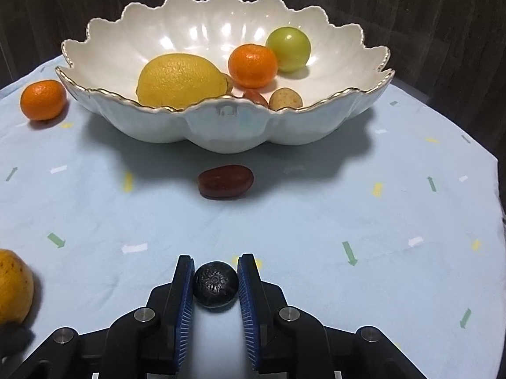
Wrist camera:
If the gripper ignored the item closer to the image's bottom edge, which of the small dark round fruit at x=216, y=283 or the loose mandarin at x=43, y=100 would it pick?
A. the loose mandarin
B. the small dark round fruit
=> A
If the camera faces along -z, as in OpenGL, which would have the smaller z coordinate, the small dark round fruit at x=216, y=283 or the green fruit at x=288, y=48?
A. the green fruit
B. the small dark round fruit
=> A
